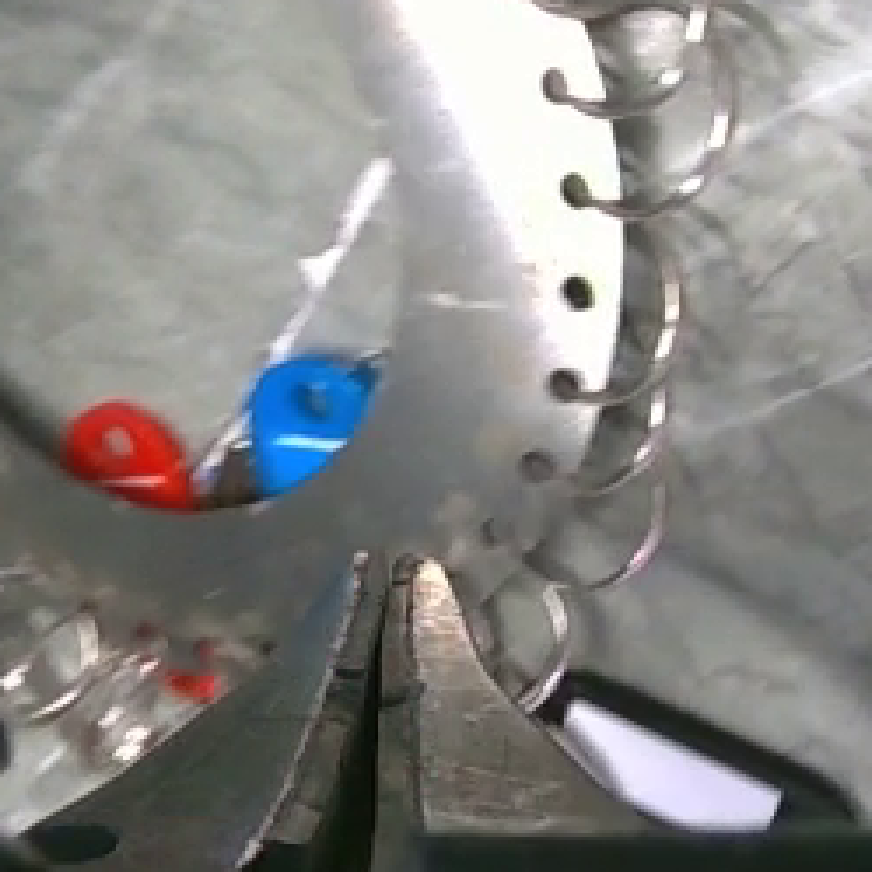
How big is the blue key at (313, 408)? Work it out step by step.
Real size ≈ 1.6 cm
Endpoints: (313, 358), (313, 474)
Size in pixels = 474 - 358 = 116 px
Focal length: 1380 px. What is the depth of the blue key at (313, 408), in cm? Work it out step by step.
Distance from the camera = focal length × real size / size in pixels = 1380 × 1.6 / 116 = 19.0 cm
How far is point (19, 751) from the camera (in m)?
0.250
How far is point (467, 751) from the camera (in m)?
0.091
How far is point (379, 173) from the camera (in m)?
0.165
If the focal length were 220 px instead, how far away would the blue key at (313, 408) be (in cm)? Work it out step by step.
Distance from the camera = focal length × real size / size in pixels = 220 × 1.6 / 116 = 3.0 cm
